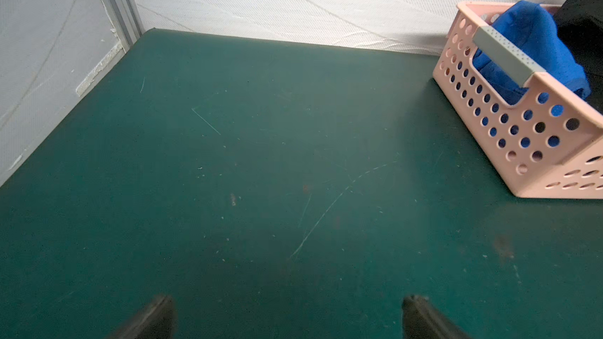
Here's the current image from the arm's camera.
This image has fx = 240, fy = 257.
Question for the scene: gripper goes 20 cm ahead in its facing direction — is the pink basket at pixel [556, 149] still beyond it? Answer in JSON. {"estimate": false}
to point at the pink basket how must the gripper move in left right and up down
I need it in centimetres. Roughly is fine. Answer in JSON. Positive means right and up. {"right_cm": 19, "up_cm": 3}
